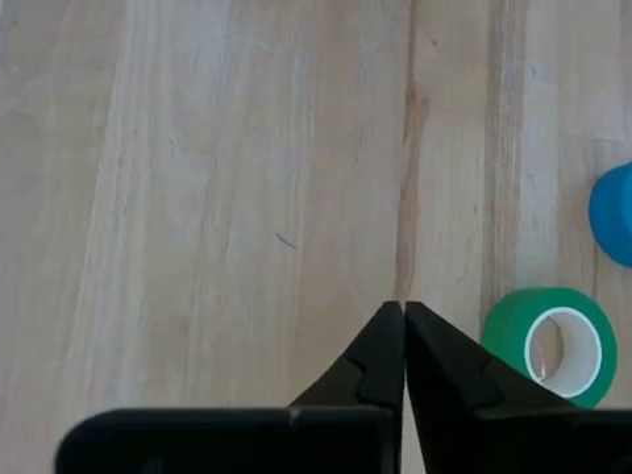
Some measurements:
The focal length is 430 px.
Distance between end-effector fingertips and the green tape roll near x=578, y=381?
14.8 centimetres
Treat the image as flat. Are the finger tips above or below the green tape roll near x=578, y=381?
above
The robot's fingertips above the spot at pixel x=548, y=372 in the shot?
yes
